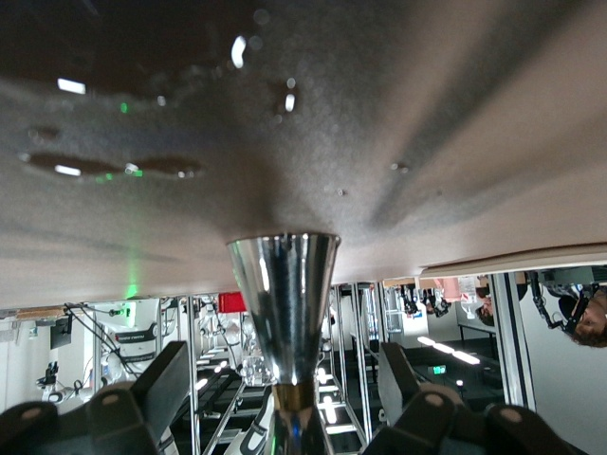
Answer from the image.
fingertips to the jigger (cm)	7
